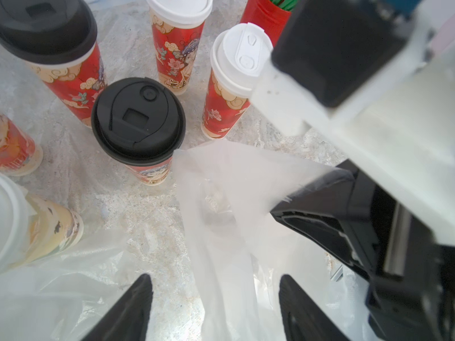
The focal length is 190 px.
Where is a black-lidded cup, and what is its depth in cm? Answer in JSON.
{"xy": [138, 115], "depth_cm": 18.1}
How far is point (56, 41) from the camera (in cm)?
18.0
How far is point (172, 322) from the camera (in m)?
0.300
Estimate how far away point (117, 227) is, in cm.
31.1
